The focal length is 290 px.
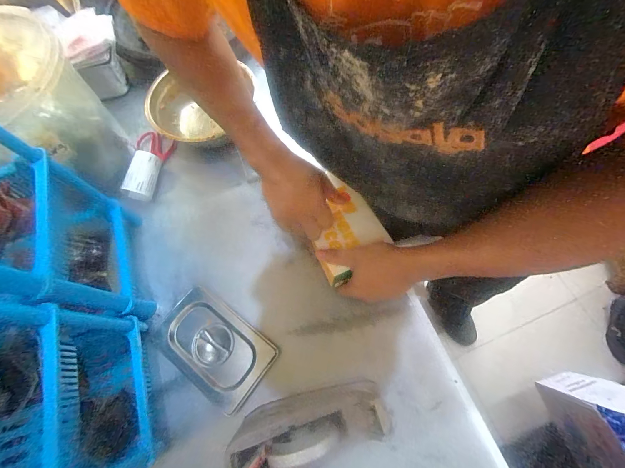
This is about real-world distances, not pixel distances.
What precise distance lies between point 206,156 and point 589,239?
59.5 cm

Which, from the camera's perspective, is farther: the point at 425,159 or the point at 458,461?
the point at 458,461

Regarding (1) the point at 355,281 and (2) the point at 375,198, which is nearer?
(2) the point at 375,198

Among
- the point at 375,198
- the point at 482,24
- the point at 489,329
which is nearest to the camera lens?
the point at 482,24

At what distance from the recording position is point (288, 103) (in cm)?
24.5

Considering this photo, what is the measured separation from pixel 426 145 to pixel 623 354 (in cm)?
154.9

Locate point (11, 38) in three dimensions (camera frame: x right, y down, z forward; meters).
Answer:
(-0.618, -0.401, 0.591)

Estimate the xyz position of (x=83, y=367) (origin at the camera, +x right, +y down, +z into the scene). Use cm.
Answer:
(-29.6, 17.3, 37.4)

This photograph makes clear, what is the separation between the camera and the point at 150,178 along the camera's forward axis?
1.763 ft

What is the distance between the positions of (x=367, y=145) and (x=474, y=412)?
0.41 metres

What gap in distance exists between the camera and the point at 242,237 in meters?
0.53

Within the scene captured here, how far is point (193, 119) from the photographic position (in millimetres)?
626

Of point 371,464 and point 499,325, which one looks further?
point 499,325

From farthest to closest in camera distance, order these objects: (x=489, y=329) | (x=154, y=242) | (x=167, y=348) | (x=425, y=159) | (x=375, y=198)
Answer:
1. (x=489, y=329)
2. (x=154, y=242)
3. (x=167, y=348)
4. (x=375, y=198)
5. (x=425, y=159)

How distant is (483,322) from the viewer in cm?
123.5

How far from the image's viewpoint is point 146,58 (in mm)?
683

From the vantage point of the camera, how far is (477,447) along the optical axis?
15.28 inches

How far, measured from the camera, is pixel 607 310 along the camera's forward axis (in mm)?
1234

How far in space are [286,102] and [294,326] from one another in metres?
0.35

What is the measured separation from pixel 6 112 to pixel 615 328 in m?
1.90

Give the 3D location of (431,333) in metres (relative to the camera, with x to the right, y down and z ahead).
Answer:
(0.185, 0.154, 0.446)

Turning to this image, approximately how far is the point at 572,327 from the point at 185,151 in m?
1.68

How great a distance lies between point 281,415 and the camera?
359 mm
